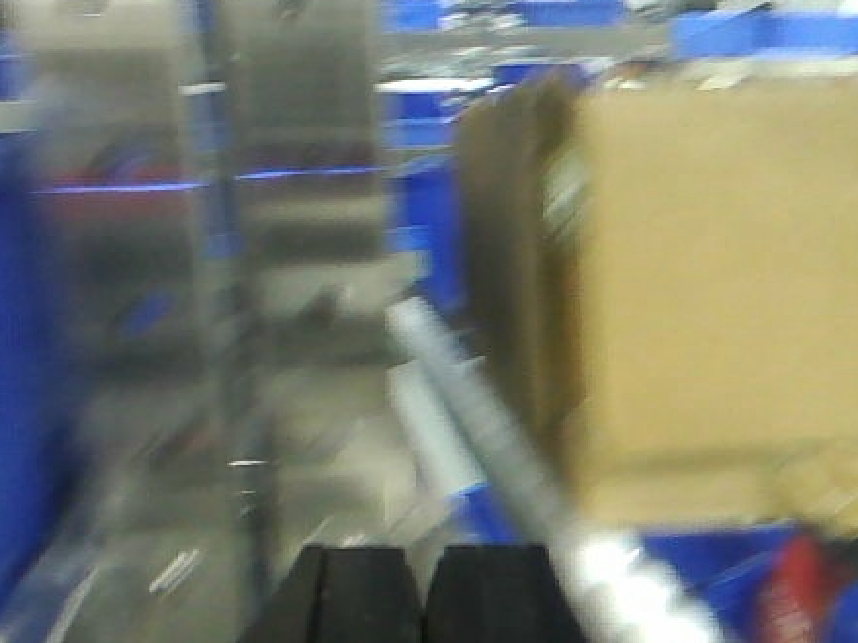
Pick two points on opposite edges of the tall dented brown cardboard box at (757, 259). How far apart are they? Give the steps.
True size ≈ 18.5 cm
Edge pixels: (755, 80), (760, 514)
Size in pixels = √((760 - 755)² + (514 - 80)²) = 434 px
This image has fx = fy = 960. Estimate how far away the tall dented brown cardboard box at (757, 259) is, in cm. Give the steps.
Distance = focal length · true size / size in pixels = 960 · 18.5 / 434 = 40.9 cm
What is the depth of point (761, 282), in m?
0.401
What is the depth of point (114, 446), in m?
0.336
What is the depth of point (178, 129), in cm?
28.9
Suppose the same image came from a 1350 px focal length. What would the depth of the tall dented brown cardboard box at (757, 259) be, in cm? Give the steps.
Distance = focal length · true size / size in pixels = 1350 · 18.5 / 434 = 57.5 cm
